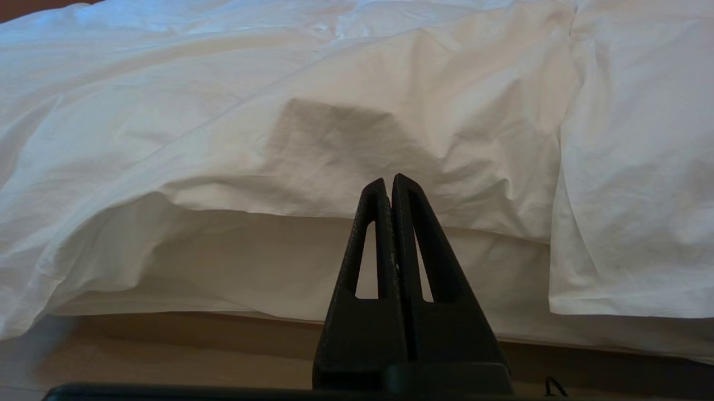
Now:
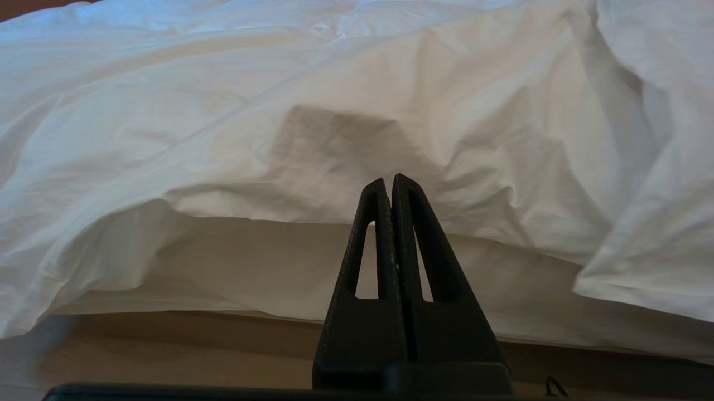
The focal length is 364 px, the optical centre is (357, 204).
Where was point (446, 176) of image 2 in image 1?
[443, 168]
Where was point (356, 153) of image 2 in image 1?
[352, 146]
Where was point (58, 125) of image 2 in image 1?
[56, 125]
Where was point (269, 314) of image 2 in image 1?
[268, 314]
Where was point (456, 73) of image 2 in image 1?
[450, 68]
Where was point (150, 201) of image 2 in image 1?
[148, 195]
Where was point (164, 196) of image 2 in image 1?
[161, 188]
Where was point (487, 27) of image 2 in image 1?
[481, 24]
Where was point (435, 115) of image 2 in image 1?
[430, 109]
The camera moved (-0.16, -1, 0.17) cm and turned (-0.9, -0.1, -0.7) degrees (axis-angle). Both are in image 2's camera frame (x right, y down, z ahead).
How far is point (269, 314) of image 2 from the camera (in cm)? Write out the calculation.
In image 1: (268, 314)
Lens distortion: small
With the camera's turn undone = (268, 314) rotated by (0.9, 0.1, 0.7) degrees = (268, 307)
Disparity in y = 307 - 314 = -7 px, too small to triangulate
Depth: about 47.9 cm
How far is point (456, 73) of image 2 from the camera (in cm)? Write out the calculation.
In image 1: (450, 68)
Lens distortion: small
With the camera's turn undone = (450, 68) rotated by (0.9, 0.1, 0.7) degrees = (453, 63)
Disparity in y = 63 - 73 = -10 px
Pixels from centre = 63 - 204 = -141 px
Depth = (focal length * move down - pixels from centre * move ahead) / disparity = (364 * (-1) - (-141) * 0.17) / (-10) = (-364 - (-23.97)) / (-10) = -340.03 / (-10) = 34.0 cm
